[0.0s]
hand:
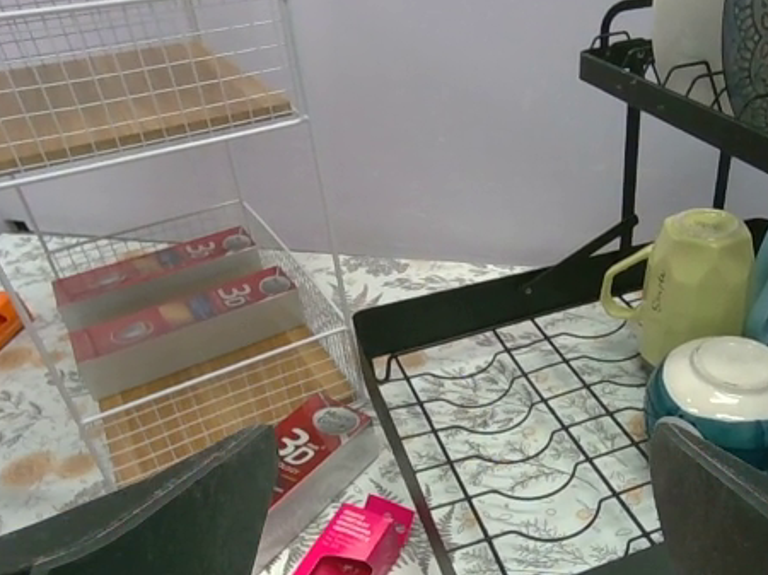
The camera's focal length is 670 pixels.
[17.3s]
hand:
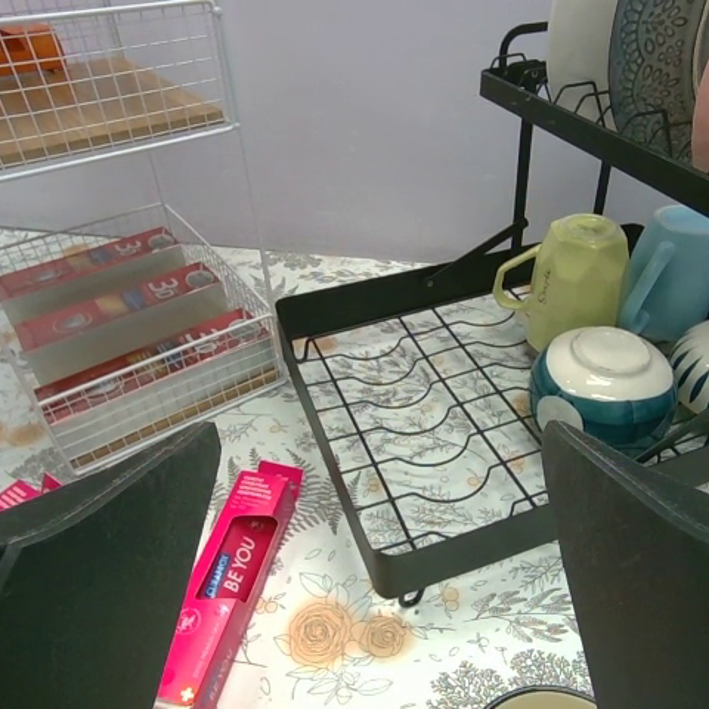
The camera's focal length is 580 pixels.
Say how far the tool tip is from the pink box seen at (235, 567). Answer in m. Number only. 0.272
